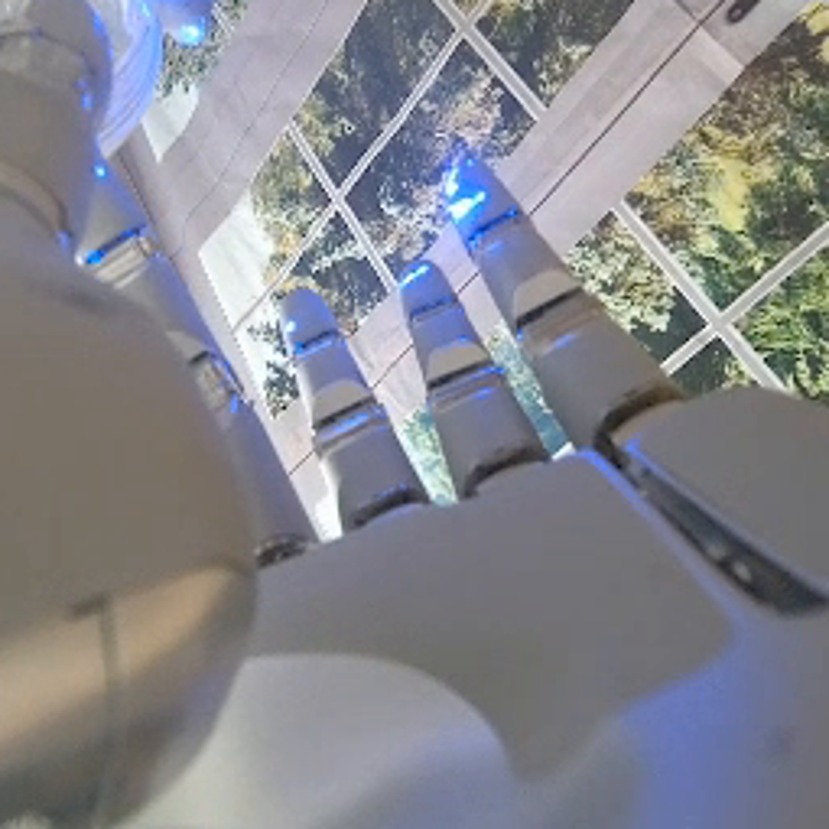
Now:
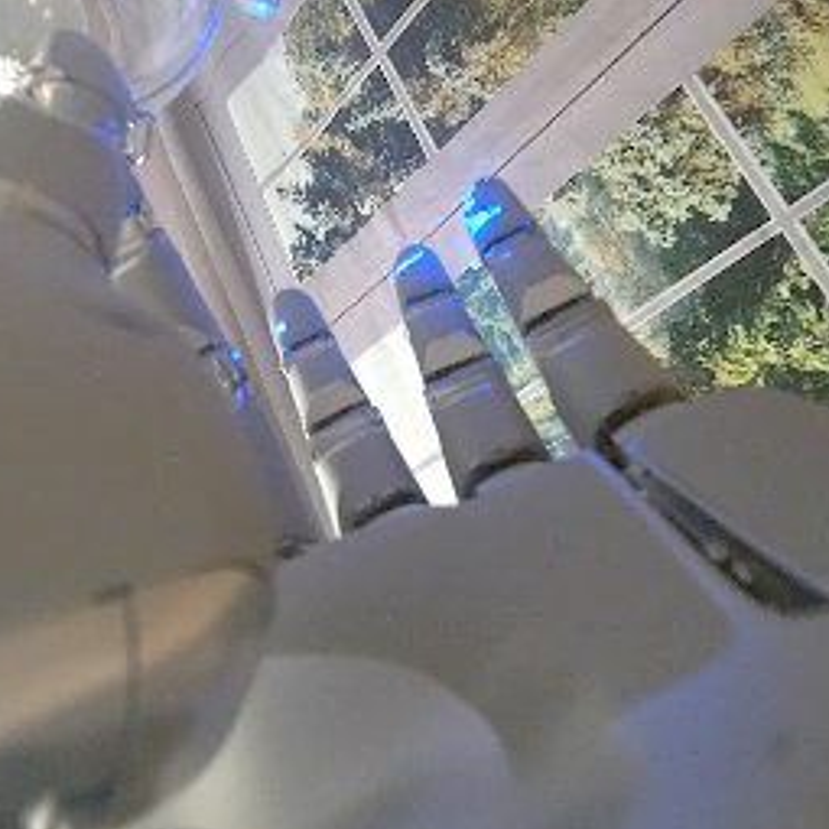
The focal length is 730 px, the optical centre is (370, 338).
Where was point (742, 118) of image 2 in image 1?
[669, 235]
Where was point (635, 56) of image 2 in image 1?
[568, 188]
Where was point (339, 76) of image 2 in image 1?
[302, 222]
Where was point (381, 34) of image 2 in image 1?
[339, 182]
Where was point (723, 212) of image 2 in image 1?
[663, 322]
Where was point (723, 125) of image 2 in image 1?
[652, 242]
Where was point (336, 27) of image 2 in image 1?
[297, 179]
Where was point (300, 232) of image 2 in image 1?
[272, 369]
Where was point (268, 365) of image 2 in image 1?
hidden
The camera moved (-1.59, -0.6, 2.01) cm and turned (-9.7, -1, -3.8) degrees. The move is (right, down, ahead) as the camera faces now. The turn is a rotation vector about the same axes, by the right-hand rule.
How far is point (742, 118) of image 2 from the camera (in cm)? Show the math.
Match in image 1: (669, 235)
Lens distortion: small, but non-square pixels can throw off triangulation
Depth ≈ 49.5 cm
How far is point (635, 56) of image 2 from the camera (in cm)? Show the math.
Match in image 1: (568, 188)
Lens distortion: small, but non-square pixels can throw off triangulation
Depth ≈ 53.9 cm
